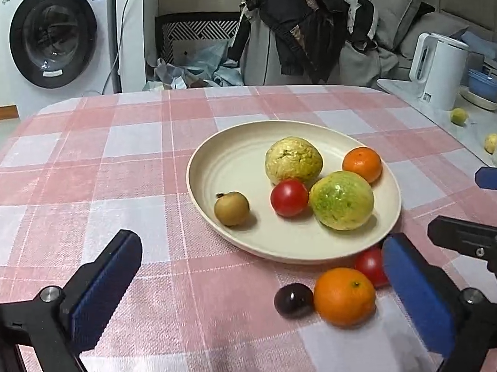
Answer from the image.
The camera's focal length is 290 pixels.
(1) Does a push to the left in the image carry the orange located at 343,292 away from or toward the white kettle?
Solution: Away from.
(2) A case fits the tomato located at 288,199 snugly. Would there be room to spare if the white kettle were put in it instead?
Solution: No.
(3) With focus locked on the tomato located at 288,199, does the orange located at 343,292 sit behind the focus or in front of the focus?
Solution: In front of the focus.
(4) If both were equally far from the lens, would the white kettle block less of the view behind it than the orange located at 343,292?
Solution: No.
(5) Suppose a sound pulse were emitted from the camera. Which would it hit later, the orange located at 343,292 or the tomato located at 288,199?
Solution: The tomato.
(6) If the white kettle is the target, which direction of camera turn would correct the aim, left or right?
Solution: Right.
